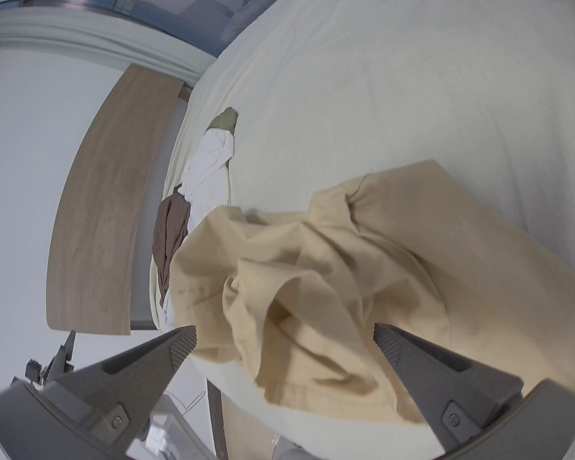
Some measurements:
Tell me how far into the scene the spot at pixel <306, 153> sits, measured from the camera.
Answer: 23.7 centimeters
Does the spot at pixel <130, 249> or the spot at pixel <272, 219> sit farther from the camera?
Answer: The spot at pixel <130, 249>
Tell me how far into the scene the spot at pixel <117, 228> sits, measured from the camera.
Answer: 66.7 centimeters
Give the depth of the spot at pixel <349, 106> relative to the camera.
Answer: 19.9 centimeters
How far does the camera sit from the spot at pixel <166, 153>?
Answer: 88.5 centimeters
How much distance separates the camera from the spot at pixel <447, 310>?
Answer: 10.7 centimeters
